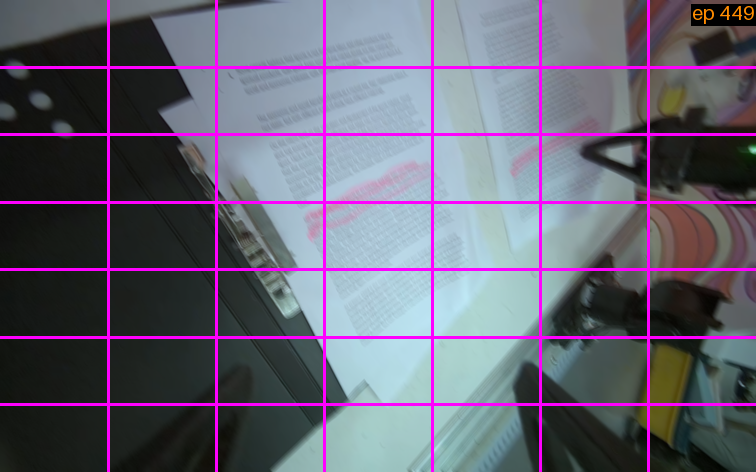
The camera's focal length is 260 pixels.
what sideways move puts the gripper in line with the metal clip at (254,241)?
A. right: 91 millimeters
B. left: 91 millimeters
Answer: B.
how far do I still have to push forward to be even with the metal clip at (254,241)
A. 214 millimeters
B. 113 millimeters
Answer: B.
